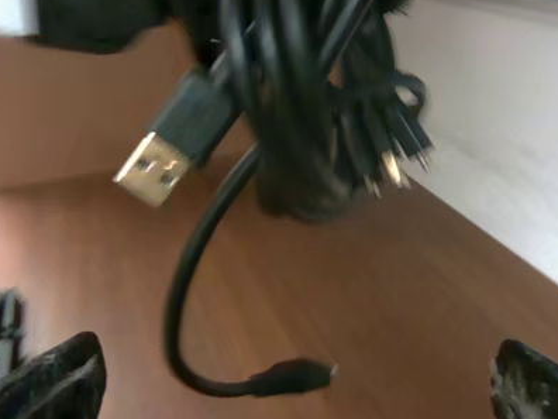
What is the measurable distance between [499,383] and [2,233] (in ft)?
2.86

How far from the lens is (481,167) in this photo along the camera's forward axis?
797mm

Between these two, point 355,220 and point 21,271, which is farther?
point 355,220

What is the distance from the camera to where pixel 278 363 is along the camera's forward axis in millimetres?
564

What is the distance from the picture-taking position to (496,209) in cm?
78.1

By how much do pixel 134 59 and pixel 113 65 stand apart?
4.1 cm

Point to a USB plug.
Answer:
(155,165)

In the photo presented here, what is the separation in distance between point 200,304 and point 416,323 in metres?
0.30

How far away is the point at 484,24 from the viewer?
2.395 ft

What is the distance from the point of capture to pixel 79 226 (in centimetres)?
81.4

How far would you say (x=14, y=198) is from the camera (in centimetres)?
89.9

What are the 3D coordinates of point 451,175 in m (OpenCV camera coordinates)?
(0.337, -0.066, 0.872)

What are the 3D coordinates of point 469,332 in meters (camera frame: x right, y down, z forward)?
(0.257, 0.164, 0.603)

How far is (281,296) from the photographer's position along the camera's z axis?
0.66 meters

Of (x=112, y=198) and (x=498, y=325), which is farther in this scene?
(x=112, y=198)

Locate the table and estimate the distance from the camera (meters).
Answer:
(420,302), 0.653 meters

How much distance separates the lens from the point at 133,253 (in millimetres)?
750

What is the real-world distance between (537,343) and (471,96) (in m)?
0.43

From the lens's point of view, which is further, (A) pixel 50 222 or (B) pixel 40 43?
(A) pixel 50 222
